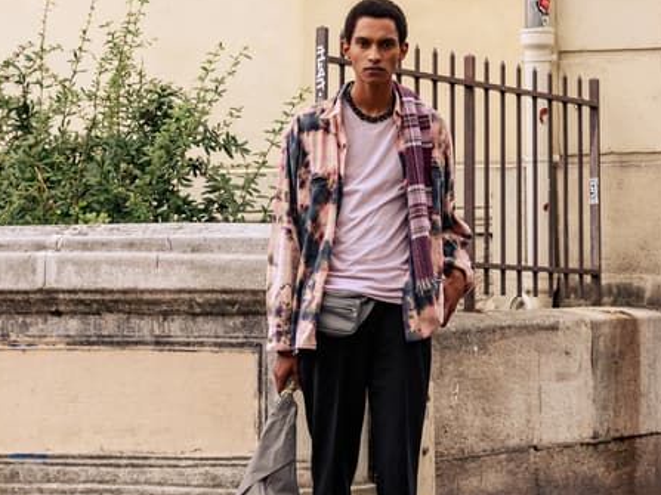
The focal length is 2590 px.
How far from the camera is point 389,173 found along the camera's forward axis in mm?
7421

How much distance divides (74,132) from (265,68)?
5.83 feet

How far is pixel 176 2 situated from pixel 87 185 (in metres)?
2.92

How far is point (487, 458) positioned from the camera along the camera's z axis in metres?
10.6

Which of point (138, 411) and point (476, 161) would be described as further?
point (476, 161)

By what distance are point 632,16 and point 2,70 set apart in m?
3.11

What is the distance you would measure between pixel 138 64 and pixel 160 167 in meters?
2.75

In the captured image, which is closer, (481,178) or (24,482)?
(24,482)

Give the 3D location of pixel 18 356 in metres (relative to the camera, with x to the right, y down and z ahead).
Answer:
(-1.09, 0.38, 9.10)

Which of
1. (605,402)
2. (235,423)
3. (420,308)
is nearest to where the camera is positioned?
(420,308)

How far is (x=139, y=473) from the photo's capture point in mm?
8849

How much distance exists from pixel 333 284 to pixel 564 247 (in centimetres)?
509

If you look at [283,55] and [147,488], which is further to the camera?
[283,55]

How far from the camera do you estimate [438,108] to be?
40.2ft

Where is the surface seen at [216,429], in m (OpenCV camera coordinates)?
(-0.39, 0.62, 8.80)

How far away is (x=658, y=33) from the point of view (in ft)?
41.8

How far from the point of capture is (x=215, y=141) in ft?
38.8

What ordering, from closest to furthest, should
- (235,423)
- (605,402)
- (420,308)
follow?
(420,308) → (235,423) → (605,402)

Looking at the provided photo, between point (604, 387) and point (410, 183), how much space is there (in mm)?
4470

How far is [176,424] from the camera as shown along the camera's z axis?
884 cm

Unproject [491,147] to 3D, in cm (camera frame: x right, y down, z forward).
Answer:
(79, -50, 1276)

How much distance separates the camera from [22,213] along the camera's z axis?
36.4 feet

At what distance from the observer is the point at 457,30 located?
518 inches
